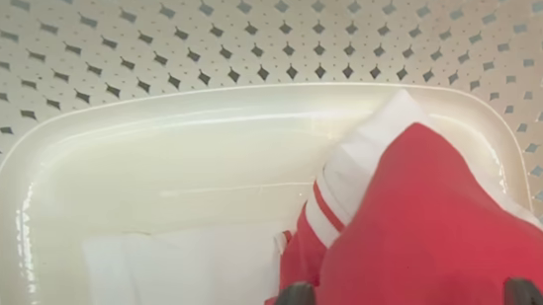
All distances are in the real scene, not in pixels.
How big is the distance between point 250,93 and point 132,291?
0.305ft

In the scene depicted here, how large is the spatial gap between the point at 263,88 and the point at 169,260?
0.079m

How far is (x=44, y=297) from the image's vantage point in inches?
8.37

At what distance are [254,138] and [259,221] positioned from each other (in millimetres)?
34

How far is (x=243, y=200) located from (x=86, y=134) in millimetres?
63

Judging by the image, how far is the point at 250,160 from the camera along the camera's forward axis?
8.26 inches

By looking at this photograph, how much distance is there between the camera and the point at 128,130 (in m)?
0.210

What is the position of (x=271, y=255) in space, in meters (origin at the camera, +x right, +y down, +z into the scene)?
(0.000, 0.043, 0.207)

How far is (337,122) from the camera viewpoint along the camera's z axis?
20.3 centimetres

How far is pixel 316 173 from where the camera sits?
204mm

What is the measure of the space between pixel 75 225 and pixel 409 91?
0.466ft

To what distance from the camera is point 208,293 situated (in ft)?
0.680

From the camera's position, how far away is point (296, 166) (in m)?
0.208

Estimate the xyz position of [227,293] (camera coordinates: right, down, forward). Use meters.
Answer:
(-0.018, 0.059, 0.207)

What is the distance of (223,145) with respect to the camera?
0.210 meters

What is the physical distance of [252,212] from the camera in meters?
0.209

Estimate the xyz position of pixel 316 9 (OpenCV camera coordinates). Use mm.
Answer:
(13, -42, 150)
